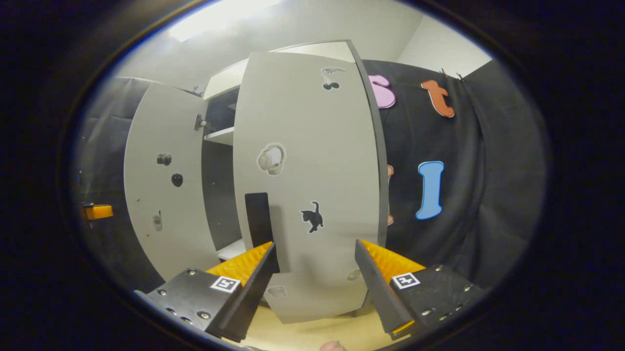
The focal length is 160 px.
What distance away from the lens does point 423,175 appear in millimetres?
602

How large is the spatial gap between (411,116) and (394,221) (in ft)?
1.896

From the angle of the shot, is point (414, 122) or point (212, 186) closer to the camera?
point (212, 186)

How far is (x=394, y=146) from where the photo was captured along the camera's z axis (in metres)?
0.618

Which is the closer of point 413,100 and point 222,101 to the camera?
point 222,101

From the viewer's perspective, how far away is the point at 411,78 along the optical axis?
561 millimetres

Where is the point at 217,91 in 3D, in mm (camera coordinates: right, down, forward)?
(-323, -334, 371)

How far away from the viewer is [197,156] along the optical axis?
0.377 meters

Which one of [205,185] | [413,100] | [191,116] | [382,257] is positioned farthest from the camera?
[413,100]

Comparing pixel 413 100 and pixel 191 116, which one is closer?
pixel 191 116

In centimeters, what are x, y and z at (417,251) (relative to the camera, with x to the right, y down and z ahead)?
(57.0, 45.1, 62.8)

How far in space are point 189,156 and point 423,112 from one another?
0.982 m

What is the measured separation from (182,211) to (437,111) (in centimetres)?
115.3

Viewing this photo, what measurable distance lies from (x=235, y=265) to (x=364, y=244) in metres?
0.118

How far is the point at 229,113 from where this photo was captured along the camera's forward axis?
51.2 cm

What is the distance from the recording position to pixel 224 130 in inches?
15.91

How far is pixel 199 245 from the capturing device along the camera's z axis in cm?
34.5

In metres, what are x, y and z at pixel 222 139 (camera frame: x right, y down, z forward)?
(-0.311, -0.154, 0.458)

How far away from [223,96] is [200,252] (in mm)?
582

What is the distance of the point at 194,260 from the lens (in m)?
0.301

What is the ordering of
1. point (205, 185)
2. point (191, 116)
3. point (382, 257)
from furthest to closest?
point (205, 185) > point (191, 116) > point (382, 257)

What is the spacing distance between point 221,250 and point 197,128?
0.482 meters

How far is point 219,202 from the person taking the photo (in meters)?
0.483
